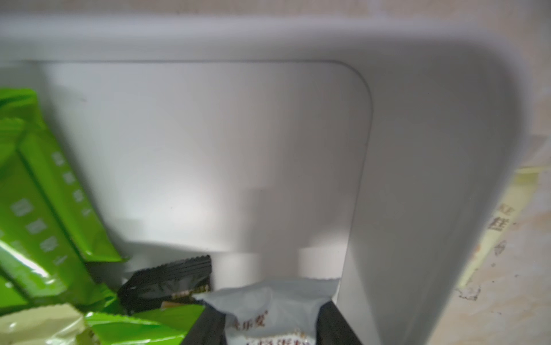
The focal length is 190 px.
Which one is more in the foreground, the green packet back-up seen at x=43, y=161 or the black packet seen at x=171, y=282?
The green packet back-up
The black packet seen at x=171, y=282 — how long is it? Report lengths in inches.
2.0 in
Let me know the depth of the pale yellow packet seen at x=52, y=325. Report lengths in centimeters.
8.4 cm
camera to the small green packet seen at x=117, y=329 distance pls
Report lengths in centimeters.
9.0 cm
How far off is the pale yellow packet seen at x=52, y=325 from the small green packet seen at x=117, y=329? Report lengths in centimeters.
2.5 cm
